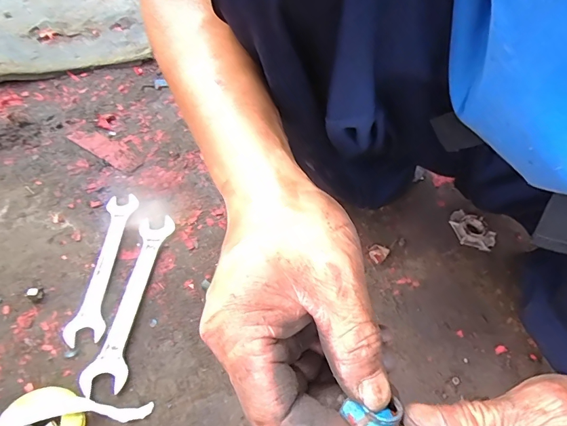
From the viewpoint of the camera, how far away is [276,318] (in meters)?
0.160

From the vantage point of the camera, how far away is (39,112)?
66.2 centimetres

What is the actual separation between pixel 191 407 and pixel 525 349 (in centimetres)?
38.4

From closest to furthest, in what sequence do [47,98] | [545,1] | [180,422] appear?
[545,1] < [180,422] < [47,98]

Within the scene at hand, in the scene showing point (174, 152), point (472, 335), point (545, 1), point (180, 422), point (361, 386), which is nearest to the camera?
point (545, 1)

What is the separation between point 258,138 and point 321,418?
0.134 meters

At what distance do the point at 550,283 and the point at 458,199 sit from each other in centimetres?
21.0

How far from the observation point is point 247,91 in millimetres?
226

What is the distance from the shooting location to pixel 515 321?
19.00 inches

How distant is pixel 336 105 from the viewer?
225mm

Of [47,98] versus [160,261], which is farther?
[47,98]

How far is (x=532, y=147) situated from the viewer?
17.3 centimetres

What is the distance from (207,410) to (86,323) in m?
0.171

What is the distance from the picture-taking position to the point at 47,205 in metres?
0.546

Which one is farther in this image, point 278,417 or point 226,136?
point 226,136

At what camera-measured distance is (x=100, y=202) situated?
555 mm

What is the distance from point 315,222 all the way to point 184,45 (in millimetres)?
147

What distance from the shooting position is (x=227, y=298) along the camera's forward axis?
0.160m

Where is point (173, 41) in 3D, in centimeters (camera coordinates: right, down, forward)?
(-6.9, -10.7, 24.8)

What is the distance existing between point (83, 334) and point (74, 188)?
222 millimetres

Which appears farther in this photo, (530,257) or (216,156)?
(530,257)

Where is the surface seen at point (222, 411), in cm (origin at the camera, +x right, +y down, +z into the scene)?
(-6.3, 20.5, 41.0)

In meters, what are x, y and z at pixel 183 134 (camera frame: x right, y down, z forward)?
(-0.162, -0.127, 0.641)
